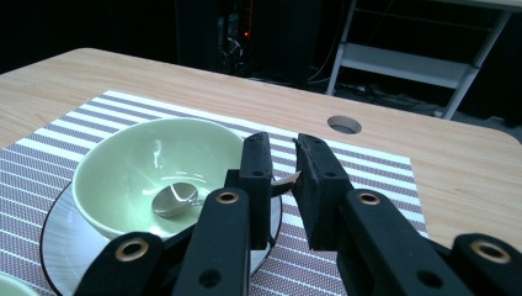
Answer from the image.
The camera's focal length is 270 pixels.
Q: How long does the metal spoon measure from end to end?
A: 3.6 centimeters
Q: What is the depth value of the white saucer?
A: 19.0 centimeters
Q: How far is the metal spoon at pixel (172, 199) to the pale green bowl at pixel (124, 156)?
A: 5.3 centimeters
